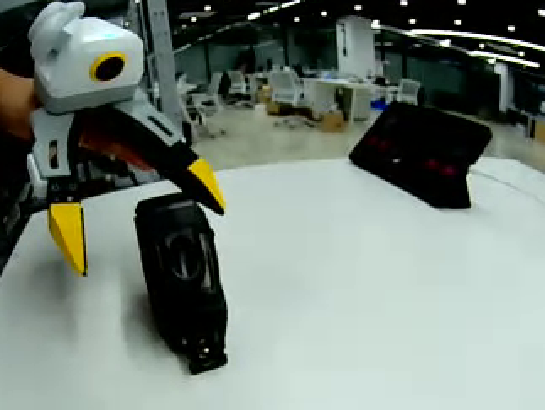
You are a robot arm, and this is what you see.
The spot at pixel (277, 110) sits 481.8 centimeters from the camera.
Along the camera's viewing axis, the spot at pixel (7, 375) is 16.9 centimeters out.
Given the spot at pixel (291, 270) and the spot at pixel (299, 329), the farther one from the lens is the spot at pixel (291, 270).
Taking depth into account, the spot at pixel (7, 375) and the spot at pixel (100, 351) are 7.2 centimeters apart.
